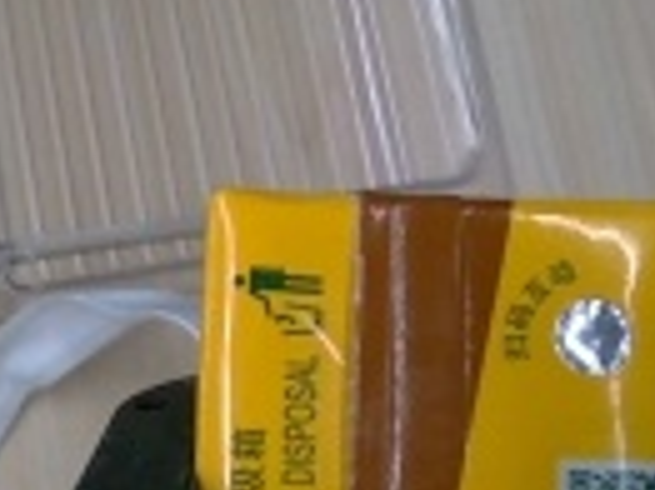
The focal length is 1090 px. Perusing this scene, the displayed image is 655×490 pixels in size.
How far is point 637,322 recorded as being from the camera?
0.238ft

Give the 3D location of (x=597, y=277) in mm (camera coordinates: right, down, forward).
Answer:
(18, 2, 73)

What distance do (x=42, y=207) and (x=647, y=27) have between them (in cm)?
20.9

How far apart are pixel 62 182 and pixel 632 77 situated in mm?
190

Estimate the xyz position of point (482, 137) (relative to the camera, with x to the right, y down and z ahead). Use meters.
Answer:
(0.050, -0.034, 0.358)

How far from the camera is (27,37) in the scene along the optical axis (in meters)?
0.342

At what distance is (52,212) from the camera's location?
1.075 feet

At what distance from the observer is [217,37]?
35.2 centimetres

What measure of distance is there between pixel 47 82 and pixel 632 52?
0.192 metres

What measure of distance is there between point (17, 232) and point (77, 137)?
35 mm

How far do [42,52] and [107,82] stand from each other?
0.071 feet

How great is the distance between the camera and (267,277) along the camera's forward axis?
0.072 m

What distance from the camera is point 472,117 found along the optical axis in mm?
359

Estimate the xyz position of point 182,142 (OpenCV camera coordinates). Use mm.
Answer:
(-45, -31, 341)

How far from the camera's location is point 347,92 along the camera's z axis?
0.354 metres

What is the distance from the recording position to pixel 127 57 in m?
0.346

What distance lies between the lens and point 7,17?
1.126ft
